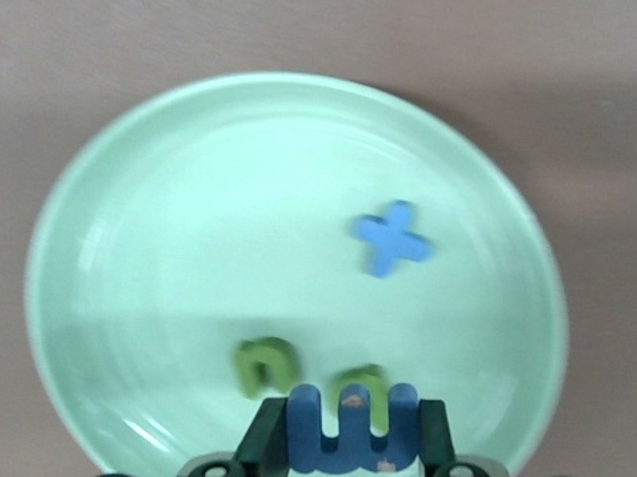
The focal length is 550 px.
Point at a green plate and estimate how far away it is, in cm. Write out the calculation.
Pixel: (193, 235)
Edges: (27, 288), (555, 266)
Size in pixels = √((555 - 27)² + (288 - 266)²) = 528 px
Physical size ≈ 19.1 cm
Distance = focal length × physical size / size in pixels = 550 × 19.1 / 528 = 19.9 cm
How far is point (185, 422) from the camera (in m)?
0.243
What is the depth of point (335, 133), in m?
0.201
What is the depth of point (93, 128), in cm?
21.2
